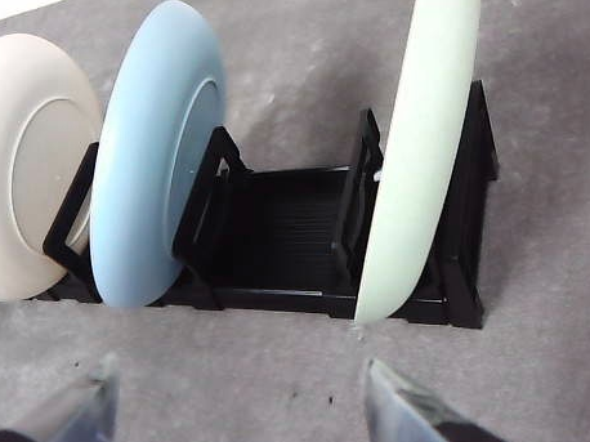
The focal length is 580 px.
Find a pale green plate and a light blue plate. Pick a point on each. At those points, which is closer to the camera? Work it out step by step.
Pale green plate: at (421, 123), depth: about 21.3 cm
Light blue plate: at (159, 150), depth: about 30.6 cm
Comparison: 21.3 < 30.6
Closer to the camera: pale green plate
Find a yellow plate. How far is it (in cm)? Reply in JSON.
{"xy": [9, 201], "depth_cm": 40.7}
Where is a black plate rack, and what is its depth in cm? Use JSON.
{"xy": [286, 233], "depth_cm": 43.1}
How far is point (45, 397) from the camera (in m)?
0.46
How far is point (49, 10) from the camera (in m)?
0.85
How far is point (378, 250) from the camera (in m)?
0.23
